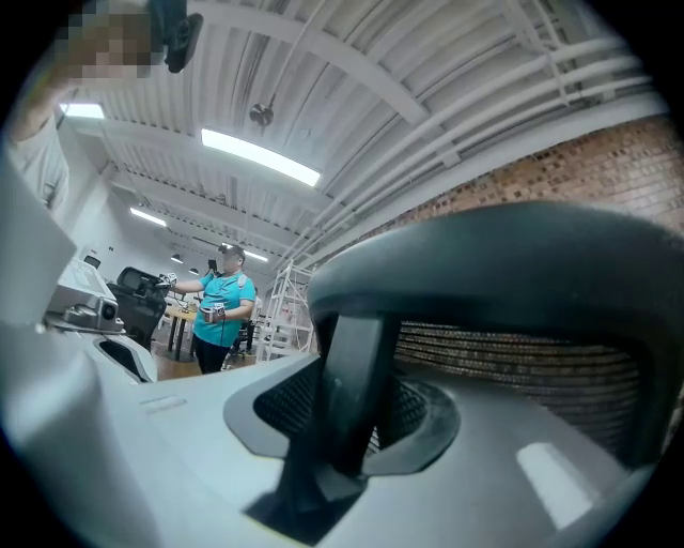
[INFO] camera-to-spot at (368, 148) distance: 1.47 meters.
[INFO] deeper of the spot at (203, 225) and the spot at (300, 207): The spot at (203, 225).
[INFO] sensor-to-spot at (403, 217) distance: 1.56 meters.
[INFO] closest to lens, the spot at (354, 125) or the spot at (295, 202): The spot at (354, 125).
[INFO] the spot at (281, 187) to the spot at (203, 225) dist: 3.54 meters.
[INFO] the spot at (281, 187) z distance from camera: 1.95 meters.
